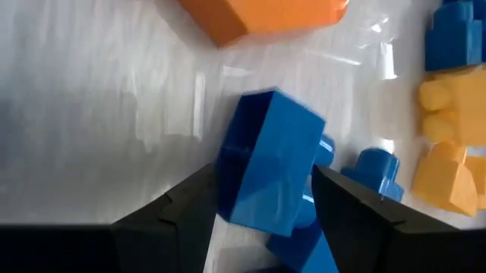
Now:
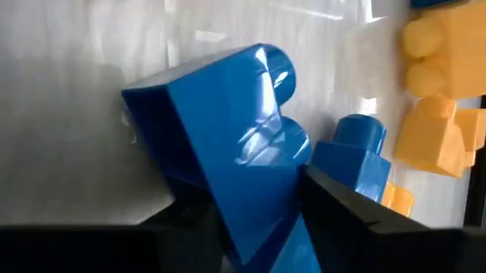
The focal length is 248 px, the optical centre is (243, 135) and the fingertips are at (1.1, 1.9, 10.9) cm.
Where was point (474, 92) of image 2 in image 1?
[479, 142]
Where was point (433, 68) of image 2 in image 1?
[445, 120]
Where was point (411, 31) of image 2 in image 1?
[426, 89]
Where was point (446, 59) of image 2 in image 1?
[455, 114]
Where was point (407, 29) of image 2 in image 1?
[422, 87]
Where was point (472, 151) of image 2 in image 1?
[484, 194]
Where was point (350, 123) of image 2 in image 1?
[368, 155]
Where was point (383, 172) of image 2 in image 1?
[398, 195]
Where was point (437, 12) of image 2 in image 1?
[447, 77]
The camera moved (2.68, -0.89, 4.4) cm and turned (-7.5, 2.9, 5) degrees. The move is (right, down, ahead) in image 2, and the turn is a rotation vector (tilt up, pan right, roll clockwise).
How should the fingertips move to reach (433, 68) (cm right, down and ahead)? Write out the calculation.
In image 1: (445, 120)
Lens distortion: small
With the camera's turn undone = (445, 120) rotated by (7.5, -2.9, -5) degrees = (425, 71)
Parallax in x = 425 − 433 = -8 px, too small to triangulate
Depth ≈ 18.0 cm
Right of the camera ≈ 14.0 cm
Down from the camera ≈ -5.0 cm
Offset = (right, down, depth) − fingertips = (14.0, -5.0, 18.0) − (1.1, 1.9, 10.9) = (12.9, -6.9, 7.1) cm
Between the fingers? no
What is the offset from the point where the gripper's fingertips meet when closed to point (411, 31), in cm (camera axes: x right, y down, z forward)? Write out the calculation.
In image 1: (426, 89)
Lens distortion: small, but there's too little parallax to triangulate reliably
Depth ≈ 17.7 cm
Right of the camera ≈ 12.2 cm
Down from the camera ≈ -7.6 cm
Offset = (right, down, depth) − fingertips = (12.2, -7.6, 17.7) − (1.1, 1.9, 10.9) = (11.1, -9.5, 6.8) cm
Between the fingers? no
